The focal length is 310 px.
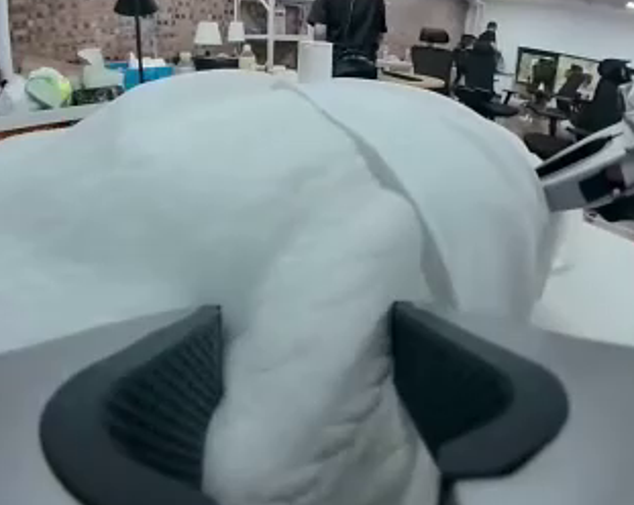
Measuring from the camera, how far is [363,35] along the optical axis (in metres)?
1.43

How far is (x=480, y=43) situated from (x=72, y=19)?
4.19 metres

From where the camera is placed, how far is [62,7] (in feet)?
4.74

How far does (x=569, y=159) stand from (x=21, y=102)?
0.94 meters

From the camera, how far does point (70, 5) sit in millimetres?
1473

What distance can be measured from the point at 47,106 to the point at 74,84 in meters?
0.12

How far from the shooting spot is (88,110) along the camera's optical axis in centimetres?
54.1

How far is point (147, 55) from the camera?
213.4 cm

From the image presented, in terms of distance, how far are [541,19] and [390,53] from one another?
10.296 ft

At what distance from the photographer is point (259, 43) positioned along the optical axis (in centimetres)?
268.5

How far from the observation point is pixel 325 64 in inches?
39.43

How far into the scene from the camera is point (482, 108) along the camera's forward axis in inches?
116.07

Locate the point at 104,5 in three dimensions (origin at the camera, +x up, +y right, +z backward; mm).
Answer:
(1918, -1781, -1647)

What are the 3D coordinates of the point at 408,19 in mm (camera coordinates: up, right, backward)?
(3811, 1652, -4109)

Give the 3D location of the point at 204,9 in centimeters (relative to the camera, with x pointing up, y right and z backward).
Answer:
(225.5, -107.9, -219.5)

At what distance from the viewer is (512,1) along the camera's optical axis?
12.995ft

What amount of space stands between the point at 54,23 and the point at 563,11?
736.7 centimetres
